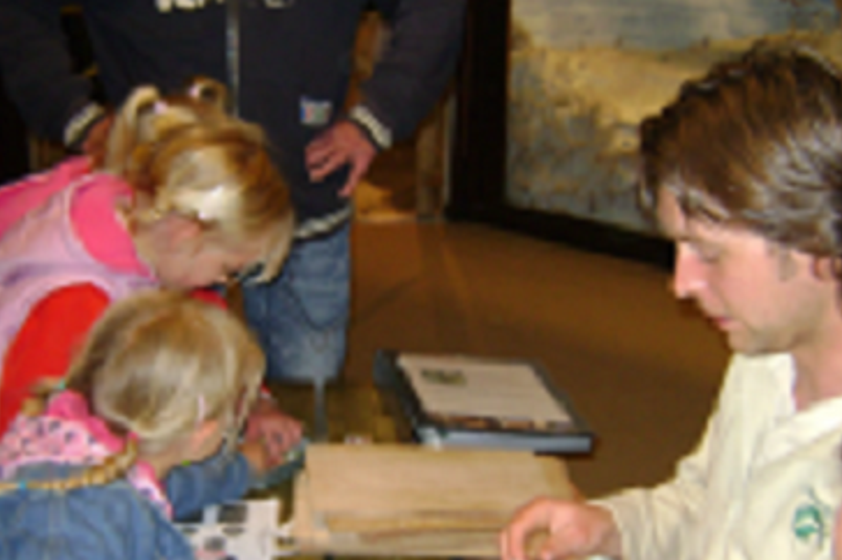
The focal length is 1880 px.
Depth-wise, the man in white jacket or the dark binder: which comes first? man in white jacket
